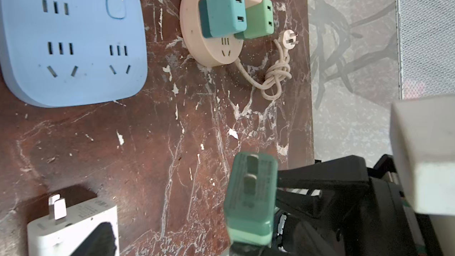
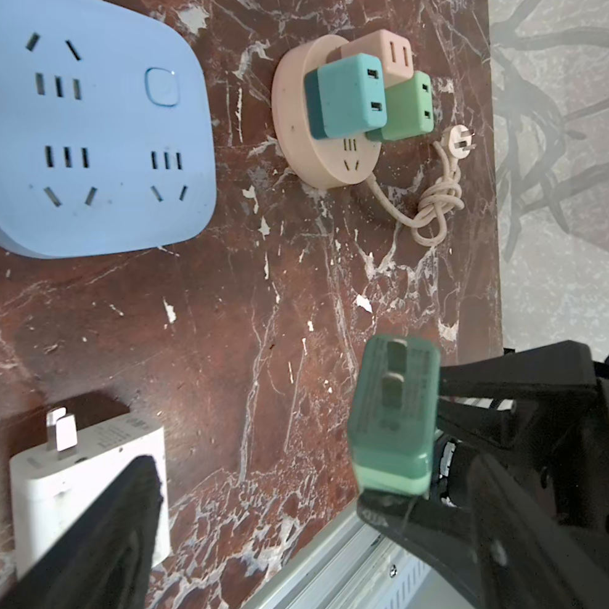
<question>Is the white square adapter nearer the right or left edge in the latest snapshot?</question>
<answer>Left</answer>
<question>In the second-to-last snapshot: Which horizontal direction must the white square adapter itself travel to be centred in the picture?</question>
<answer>Right</answer>
